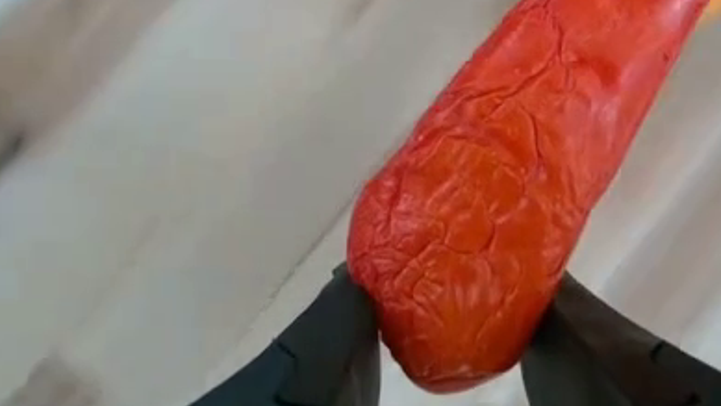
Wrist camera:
[request] What's the depth to the red-orange carrot at pixel (x=569, y=97) (inches)?
[reply] 3.4 inches
[request] In this picture, how far from the camera is the surface at (x=227, y=121) (inches)?
[reply] 8.3 inches
[request] Based on this photo, what's the distance between the surface at (x=206, y=334) and the red-orange carrot at pixel (x=569, y=97) (inches)?
[reply] 6.3 inches
[request] I'd like the distance from the camera to the surface at (x=597, y=390). Measure in inches.
[reply] 2.8 inches
[request] how far away is the surface at (x=595, y=345) from the camera in this shot
Measure in inches.
[reply] 2.9 inches
[request] What is the Euclidean distance between the surface at (x=597, y=60) and the surface at (x=597, y=390) (inches)?
[reply] 1.8 inches
[request] What's the range from the camera to the surface at (x=710, y=152) (inches)?
[reply] 8.6 inches
[request] Which is the closer of the two, the surface at (x=597, y=60) or the surface at (x=50, y=267)?
[reply] the surface at (x=597, y=60)
